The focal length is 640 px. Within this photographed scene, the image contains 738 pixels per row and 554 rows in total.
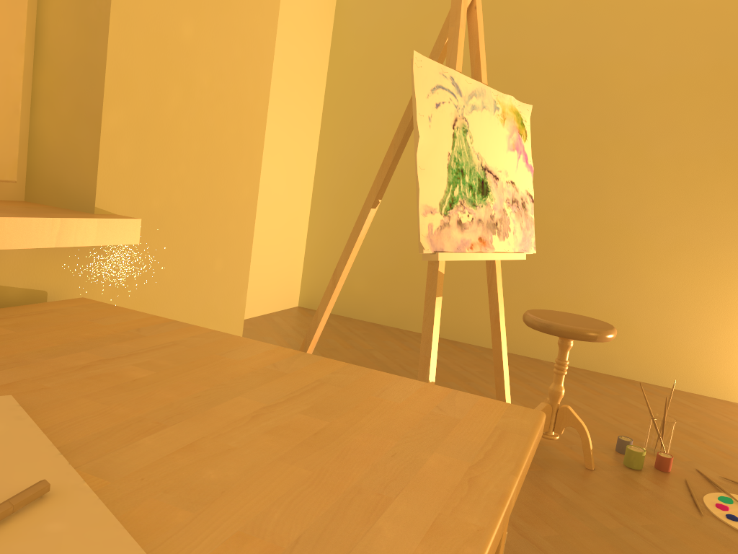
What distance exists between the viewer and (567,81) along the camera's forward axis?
3.96 meters

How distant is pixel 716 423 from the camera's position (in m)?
3.27

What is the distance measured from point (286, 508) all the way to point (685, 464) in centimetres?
267

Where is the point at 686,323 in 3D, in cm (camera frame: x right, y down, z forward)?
(190, 28, 382)

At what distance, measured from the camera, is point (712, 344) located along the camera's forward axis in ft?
12.4

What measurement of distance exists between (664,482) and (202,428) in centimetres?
235

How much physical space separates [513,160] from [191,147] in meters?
2.06

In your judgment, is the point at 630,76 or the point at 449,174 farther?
the point at 630,76

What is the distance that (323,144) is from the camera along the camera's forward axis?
4610 mm

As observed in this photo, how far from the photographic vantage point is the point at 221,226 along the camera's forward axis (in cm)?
129

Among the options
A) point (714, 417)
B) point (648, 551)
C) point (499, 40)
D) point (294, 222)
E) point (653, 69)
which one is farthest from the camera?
point (294, 222)

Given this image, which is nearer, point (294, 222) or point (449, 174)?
point (449, 174)

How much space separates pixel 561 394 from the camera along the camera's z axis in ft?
8.11

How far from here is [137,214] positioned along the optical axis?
3.49ft

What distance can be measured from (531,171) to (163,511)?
292 centimetres

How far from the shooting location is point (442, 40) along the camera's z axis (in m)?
2.73

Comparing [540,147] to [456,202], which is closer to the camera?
[456,202]

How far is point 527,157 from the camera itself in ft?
10.1

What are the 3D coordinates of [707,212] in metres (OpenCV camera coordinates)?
(1.98, -0.38, 3.73)

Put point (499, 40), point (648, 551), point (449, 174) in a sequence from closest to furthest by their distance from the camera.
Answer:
point (648, 551) → point (449, 174) → point (499, 40)

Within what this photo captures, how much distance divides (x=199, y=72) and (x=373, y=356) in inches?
104

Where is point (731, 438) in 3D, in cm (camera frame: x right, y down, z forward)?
(174, 77, 306)

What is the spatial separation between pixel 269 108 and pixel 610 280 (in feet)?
7.74
